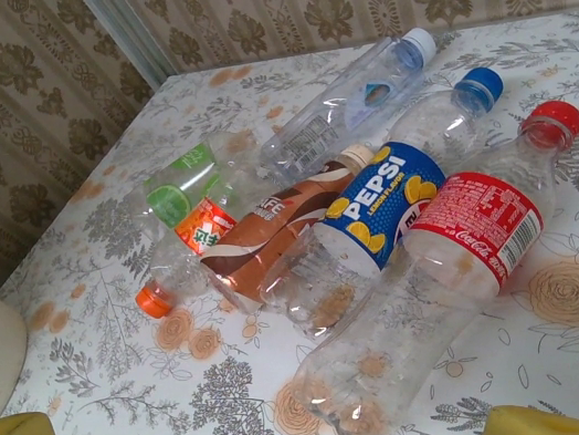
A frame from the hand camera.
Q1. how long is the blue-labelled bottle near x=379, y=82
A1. About 0.182m.

